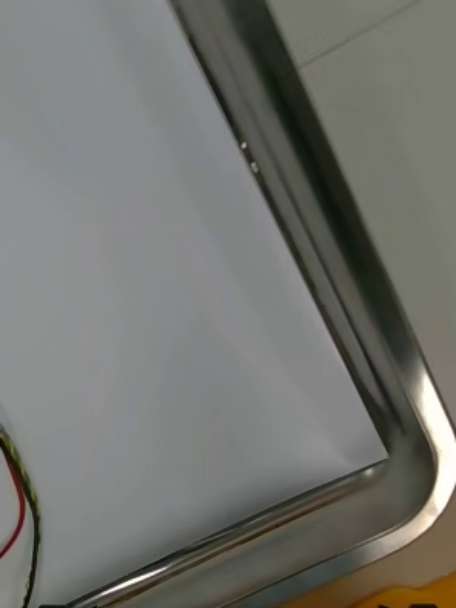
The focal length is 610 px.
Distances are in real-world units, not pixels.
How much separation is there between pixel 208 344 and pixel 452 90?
12.8 centimetres

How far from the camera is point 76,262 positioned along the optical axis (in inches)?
8.78

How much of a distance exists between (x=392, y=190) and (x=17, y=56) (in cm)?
13.8

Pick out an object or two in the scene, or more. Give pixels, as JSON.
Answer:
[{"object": "cable", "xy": [10, 451]}]

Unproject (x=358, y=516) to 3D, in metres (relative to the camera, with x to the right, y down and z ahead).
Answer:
(0.052, 0.085, 0.238)

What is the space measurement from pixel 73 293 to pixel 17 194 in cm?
4.0

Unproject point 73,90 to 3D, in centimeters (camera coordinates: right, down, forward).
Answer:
(-5.2, -7.2, 20.8)

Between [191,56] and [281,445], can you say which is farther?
[281,445]

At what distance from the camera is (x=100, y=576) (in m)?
0.257

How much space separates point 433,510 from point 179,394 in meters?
0.106

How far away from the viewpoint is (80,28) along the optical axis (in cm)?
20.4

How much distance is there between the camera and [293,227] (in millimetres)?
223

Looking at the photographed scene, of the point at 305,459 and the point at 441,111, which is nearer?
the point at 441,111

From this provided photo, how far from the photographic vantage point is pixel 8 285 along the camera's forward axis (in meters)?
0.224

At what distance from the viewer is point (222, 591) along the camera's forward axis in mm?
238

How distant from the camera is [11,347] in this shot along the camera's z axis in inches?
9.05

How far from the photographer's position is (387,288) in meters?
0.200
